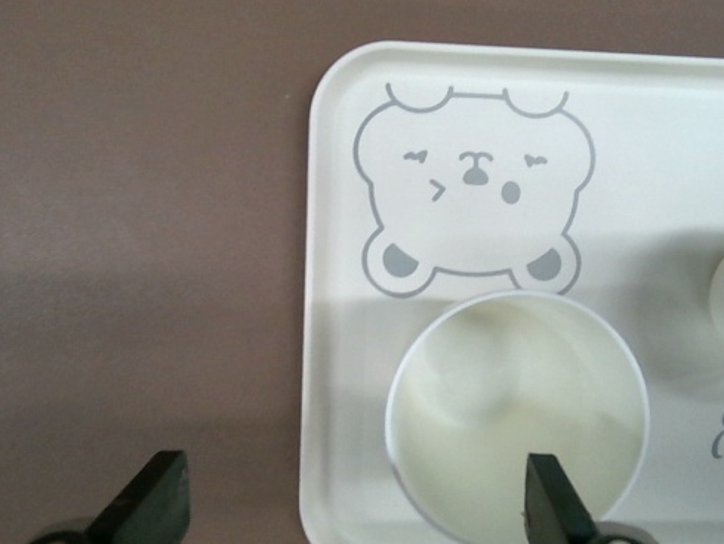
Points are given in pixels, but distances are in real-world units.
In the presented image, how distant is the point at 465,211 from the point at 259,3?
0.12 meters

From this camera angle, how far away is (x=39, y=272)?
248 millimetres

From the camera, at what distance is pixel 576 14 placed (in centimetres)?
24.3

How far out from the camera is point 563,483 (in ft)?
0.42

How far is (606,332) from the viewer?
0.545ft

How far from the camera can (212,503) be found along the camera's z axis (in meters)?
0.25

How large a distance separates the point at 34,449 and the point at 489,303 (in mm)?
203

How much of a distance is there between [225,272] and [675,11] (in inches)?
8.93

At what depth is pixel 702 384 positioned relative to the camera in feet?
0.80

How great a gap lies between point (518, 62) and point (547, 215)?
2.61 inches

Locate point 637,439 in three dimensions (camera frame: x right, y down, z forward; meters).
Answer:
(0.082, 0.050, 0.167)

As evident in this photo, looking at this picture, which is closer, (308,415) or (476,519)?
(476,519)

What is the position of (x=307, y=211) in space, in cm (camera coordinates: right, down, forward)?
(-2.3, -2.6, 24.6)

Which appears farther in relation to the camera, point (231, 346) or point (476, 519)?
point (231, 346)

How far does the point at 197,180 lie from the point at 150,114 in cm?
3.4

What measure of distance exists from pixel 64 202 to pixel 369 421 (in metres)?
0.16

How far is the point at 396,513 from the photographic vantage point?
0.803 feet

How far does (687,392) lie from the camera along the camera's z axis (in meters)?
0.24

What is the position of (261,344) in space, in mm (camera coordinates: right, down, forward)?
(-43, 31, 248)

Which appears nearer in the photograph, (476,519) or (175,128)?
(476,519)

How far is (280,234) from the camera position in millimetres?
247
